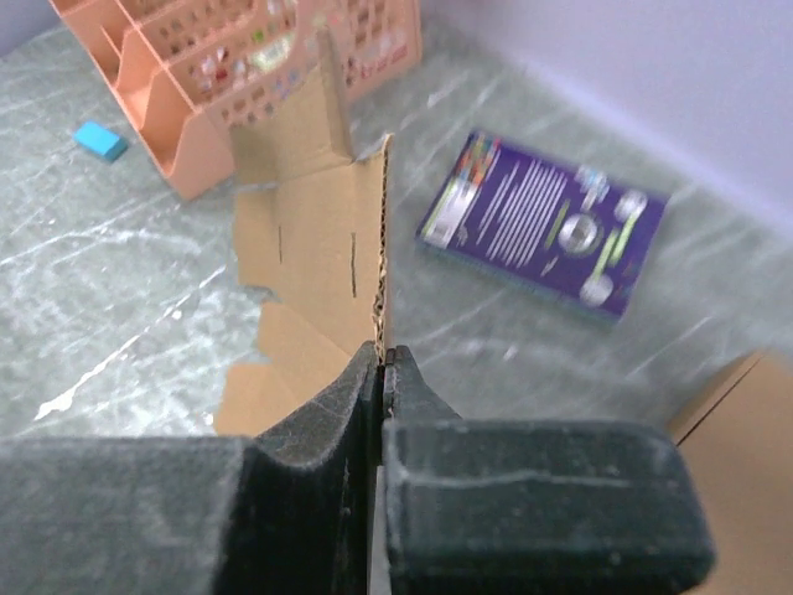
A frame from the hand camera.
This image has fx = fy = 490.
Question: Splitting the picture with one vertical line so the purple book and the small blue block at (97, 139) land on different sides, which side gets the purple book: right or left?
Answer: Right

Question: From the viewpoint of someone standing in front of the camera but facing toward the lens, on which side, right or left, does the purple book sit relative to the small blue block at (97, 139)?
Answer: Left

